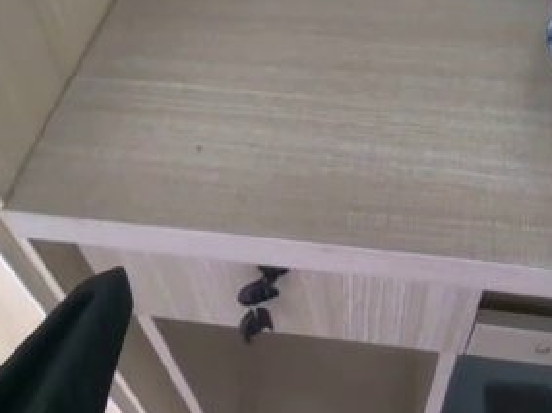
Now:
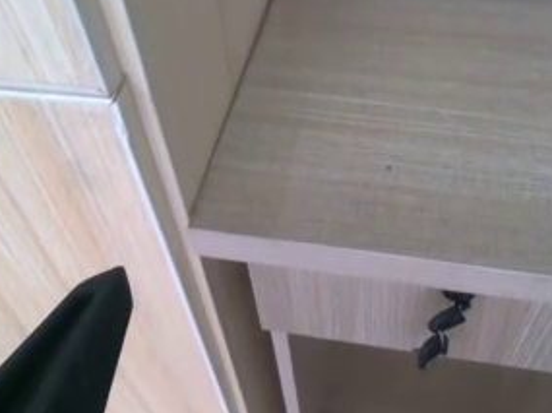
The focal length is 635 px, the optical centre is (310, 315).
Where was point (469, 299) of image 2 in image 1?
[281, 273]
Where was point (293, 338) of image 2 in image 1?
[157, 321]
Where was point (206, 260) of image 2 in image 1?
[36, 243]
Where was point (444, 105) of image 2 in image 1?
[263, 88]
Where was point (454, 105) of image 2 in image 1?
[273, 88]
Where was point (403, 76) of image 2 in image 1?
[230, 62]
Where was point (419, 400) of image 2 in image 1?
[338, 387]
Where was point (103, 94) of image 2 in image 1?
out of view
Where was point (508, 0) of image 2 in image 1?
out of view
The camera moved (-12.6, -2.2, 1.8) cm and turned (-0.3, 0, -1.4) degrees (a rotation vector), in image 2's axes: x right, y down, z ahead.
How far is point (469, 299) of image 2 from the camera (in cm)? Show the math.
In image 1: (281, 273)
Lens distortion: small
With the camera's turn undone = (281, 273) rotated by (0.3, 0, 1.4) degrees = (282, 269)
Disparity in x = 282 − 469 = -187 px
Pixels from centre = 282 − 310 = -28 px
Depth = (focal length × move right − pixels from centre × move ahead) / disparity = (635 × (-12.6) − (-28) × 1.8) / (-187) = (-8001 − (-50.4)) / (-187) = -7950.6 / (-187) = 42.5 cm
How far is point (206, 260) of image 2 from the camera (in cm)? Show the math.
In image 1: (36, 243)
Lens distortion: small
With the camera's turn undone = (36, 243) rotated by (0.3, 0, 1.4) degrees = (38, 233)
Disparity in x = 38 − 206 = -168 px
Pixels from centre = 38 − 310 = -272 px
Depth = (focal length × move right − pixels from centre × move ahead) / disparity = (635 × (-12.6) − (-272) × 1.8) / (-168) = (-8001 − (-489.6)) / (-168) = -7511.4 / (-168) = 44.7 cm
